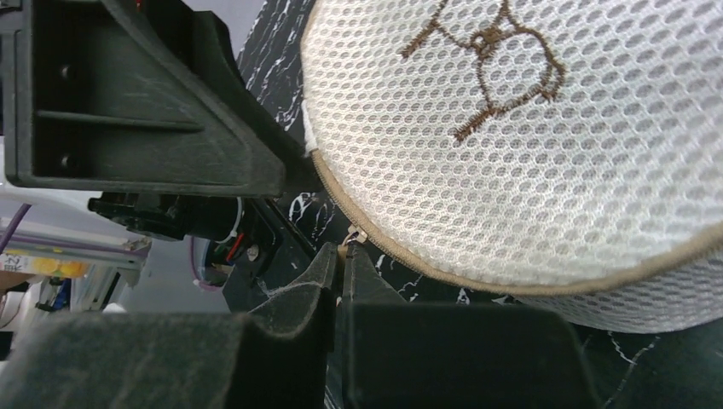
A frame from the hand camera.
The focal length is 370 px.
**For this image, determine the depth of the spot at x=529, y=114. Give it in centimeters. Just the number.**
11.6

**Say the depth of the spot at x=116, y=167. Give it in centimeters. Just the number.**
13.1

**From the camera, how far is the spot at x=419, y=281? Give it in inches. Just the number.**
10.3

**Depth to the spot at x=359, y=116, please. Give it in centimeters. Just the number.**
14.5

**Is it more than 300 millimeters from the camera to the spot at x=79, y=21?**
Nope.

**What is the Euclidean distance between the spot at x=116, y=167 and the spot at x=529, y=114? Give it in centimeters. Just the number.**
14.3

